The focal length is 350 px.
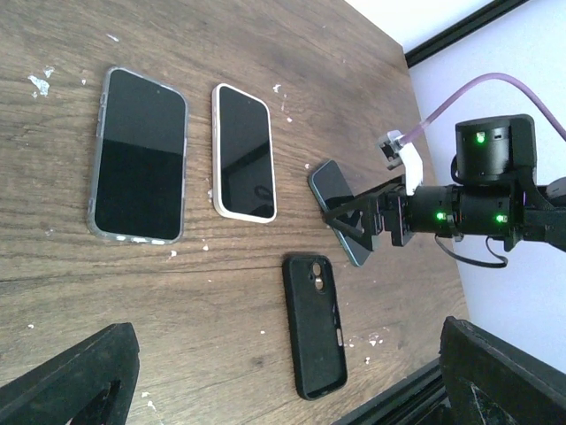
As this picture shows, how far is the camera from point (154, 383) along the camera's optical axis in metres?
0.263

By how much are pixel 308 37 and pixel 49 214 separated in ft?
1.552

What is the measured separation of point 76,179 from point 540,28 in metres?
0.907

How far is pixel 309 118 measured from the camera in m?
0.498

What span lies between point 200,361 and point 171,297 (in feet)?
0.197

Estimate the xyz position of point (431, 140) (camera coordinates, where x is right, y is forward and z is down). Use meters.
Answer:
(0.363, 0.866, -0.189)

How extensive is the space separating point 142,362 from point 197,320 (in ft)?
0.179

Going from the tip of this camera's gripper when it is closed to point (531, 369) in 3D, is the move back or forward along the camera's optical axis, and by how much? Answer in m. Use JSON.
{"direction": "back", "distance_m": 0.032}

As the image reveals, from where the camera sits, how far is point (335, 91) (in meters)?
0.574

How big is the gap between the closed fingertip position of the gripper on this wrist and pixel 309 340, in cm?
30.3

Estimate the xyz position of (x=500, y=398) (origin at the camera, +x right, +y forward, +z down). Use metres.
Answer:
(0.043, 0.069, 0.037)

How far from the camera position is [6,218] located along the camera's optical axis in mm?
225

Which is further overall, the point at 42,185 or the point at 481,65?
the point at 481,65

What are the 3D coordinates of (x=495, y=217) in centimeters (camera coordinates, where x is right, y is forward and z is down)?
(21.6, 35.5, 0.2)

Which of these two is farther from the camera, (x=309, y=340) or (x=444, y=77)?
(x=444, y=77)

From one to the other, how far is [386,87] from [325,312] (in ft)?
1.748

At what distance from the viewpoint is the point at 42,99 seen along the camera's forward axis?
0.846ft

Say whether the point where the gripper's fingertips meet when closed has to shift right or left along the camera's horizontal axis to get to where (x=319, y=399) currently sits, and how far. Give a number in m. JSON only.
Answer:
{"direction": "right", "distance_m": 0.036}

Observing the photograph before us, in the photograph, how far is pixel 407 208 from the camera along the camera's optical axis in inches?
16.07

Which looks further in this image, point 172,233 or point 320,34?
point 320,34

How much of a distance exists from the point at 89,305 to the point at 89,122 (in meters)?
0.145

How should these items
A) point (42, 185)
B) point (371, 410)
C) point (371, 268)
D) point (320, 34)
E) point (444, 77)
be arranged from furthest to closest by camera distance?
point (444, 77), point (320, 34), point (371, 268), point (371, 410), point (42, 185)

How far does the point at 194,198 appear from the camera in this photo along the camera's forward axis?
329 mm

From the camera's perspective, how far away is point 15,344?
0.696 ft

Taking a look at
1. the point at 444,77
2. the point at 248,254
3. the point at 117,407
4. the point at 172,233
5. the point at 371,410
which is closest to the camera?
the point at 117,407

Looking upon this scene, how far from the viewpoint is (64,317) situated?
9.17 inches

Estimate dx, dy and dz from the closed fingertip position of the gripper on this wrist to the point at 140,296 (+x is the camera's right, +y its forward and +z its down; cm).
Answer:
(-11.6, 17.6, 2.9)
